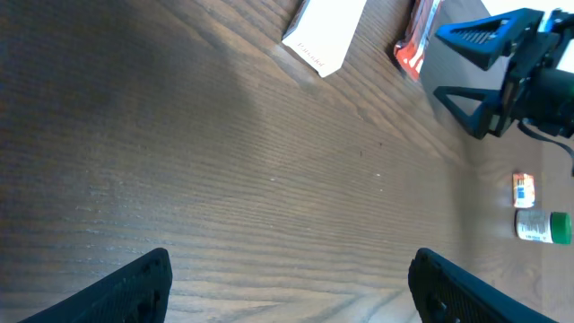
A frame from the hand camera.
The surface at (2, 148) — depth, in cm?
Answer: Roughly 13.6 cm.
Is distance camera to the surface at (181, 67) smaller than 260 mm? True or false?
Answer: true
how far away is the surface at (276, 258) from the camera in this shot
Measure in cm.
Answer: 23.5 cm.
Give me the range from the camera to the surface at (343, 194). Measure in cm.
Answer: Its depth is about 28.8 cm.
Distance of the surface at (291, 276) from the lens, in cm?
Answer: About 24.4 cm.
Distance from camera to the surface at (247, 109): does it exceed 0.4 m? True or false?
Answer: false
